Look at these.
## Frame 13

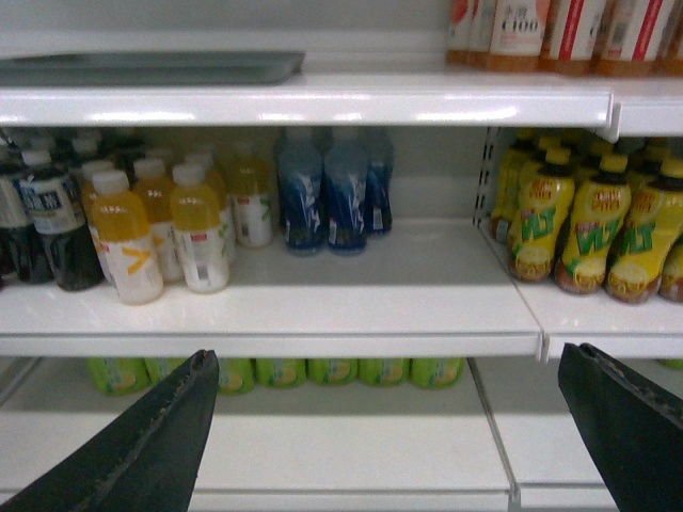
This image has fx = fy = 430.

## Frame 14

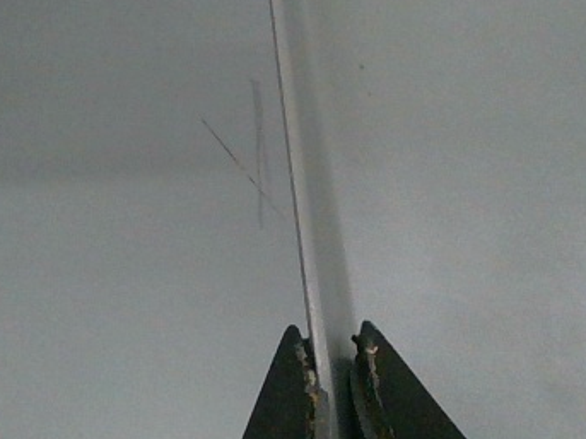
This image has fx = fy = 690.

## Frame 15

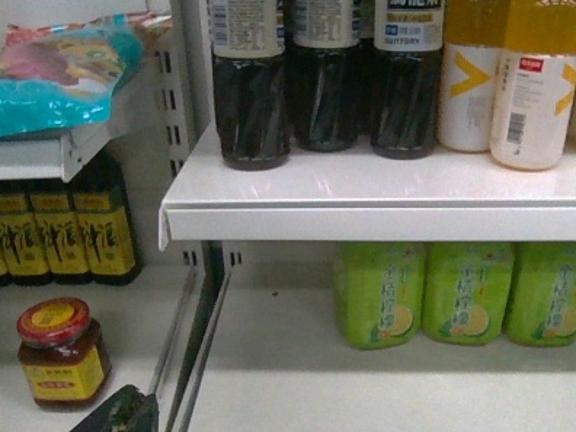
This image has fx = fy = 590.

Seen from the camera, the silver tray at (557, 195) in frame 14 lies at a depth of 12.4 centimeters.
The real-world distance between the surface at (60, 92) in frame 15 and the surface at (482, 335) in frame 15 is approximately 52.1 centimeters.
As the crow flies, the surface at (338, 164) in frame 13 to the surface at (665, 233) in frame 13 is 45.7 centimeters.
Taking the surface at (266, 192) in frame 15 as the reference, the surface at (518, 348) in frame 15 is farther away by 18.0 centimeters.
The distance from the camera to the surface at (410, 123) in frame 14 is 12.9 centimeters.
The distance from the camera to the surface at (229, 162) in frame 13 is 71.6 centimeters.
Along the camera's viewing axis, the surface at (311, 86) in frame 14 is 13.1 centimeters out.
